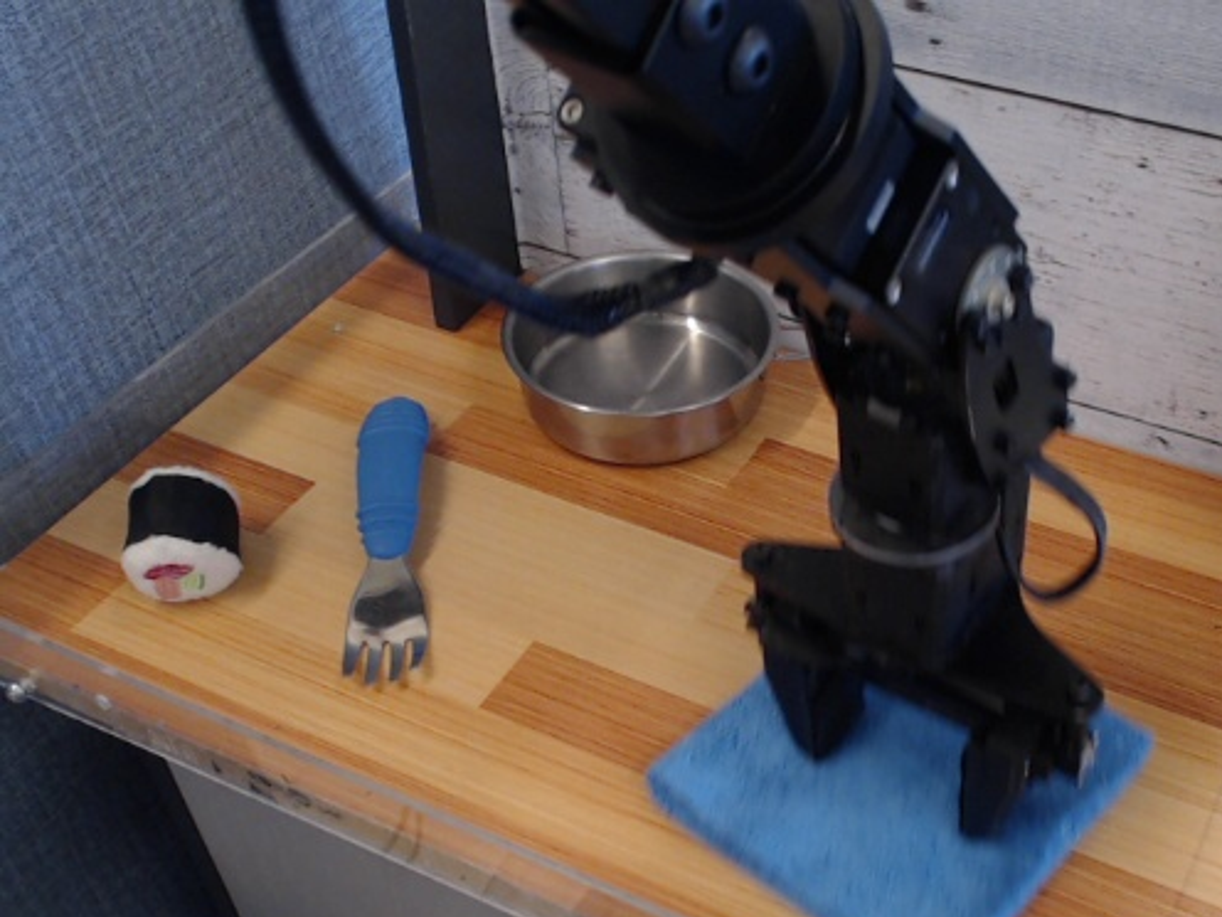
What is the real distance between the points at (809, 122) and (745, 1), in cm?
2.2
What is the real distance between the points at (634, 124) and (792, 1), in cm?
3.1
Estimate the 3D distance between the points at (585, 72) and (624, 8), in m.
0.02
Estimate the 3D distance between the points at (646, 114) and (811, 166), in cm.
2.5
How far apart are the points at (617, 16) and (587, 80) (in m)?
0.02
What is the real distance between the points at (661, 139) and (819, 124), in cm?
2.4
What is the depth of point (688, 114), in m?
0.20
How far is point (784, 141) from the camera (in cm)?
21.6
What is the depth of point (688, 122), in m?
0.20
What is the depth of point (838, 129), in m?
0.21
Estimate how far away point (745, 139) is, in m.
0.21
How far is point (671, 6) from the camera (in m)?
0.19
